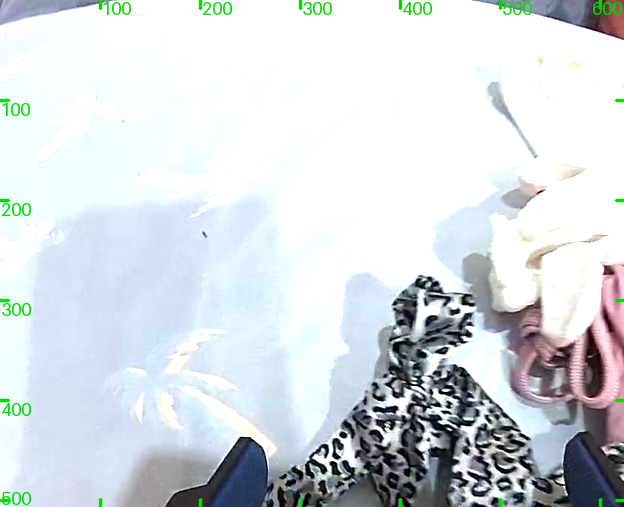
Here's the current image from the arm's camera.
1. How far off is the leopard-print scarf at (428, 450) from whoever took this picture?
Approx. 11.7 cm.
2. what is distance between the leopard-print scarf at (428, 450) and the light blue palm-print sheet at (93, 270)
Approx. 12.9 cm.
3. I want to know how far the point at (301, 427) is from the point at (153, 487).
Approx. 4.8 cm.
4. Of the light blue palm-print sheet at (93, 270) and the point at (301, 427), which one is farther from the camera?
The light blue palm-print sheet at (93, 270).
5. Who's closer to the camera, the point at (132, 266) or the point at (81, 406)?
The point at (81, 406).
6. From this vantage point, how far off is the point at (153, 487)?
Approx. 12.0 cm.
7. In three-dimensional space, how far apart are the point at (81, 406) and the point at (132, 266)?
Approx. 5.2 cm.
